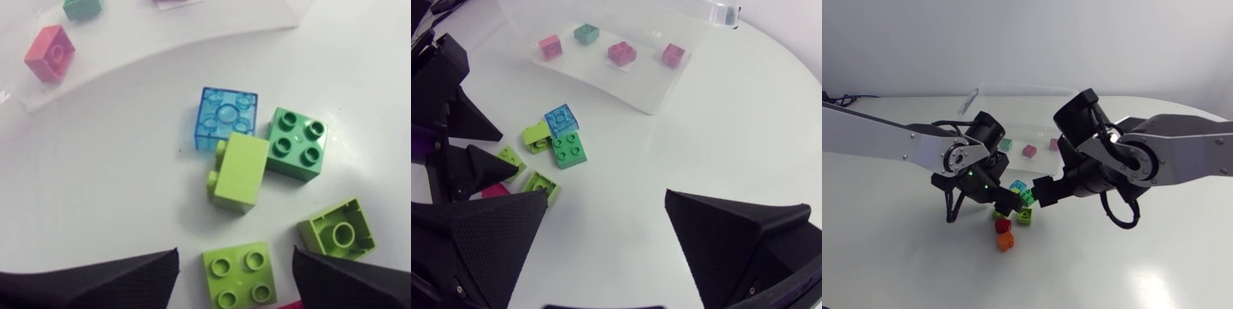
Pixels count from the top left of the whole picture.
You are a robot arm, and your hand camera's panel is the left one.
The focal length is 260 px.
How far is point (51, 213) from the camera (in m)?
0.13
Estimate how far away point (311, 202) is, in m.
0.15
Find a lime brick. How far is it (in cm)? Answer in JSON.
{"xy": [240, 279], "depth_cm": 11.8}
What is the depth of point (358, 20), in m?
0.19
